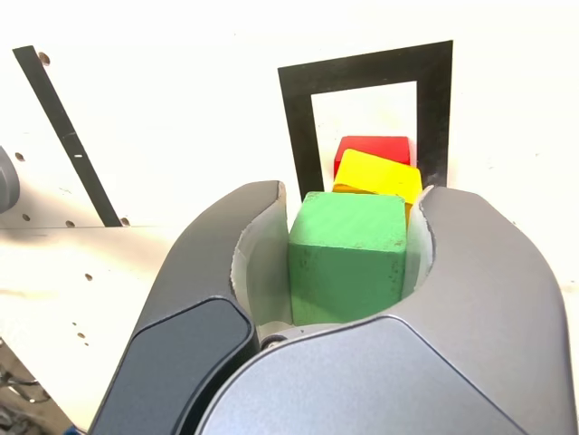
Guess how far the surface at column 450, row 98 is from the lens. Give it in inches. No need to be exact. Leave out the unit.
8
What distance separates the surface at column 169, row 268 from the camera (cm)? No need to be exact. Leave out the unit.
8
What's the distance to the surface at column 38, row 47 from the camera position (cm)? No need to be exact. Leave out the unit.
24
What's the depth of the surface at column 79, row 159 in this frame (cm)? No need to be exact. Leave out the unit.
29
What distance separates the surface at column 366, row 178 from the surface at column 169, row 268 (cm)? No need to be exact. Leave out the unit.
12
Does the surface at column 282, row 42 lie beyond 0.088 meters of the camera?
yes
